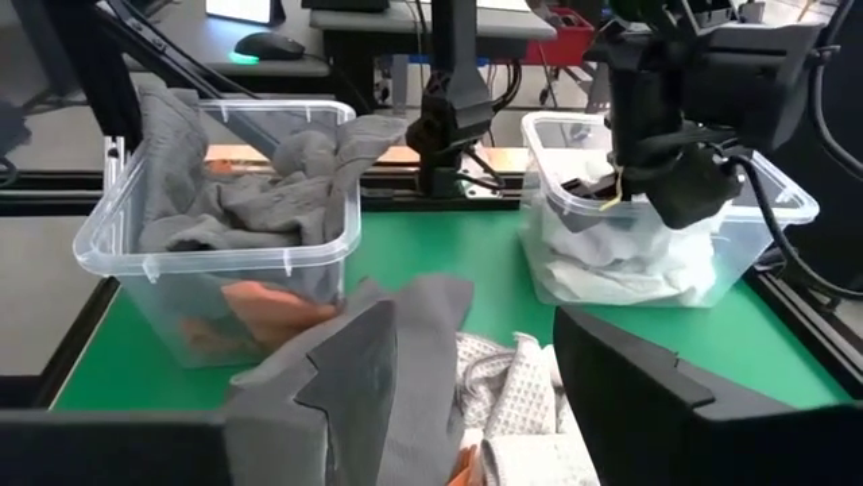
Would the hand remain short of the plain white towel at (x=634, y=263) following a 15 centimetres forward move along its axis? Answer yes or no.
yes
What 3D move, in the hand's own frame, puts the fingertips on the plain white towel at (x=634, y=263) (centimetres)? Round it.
right: 19 centimetres / down: 12 centimetres / forward: 32 centimetres
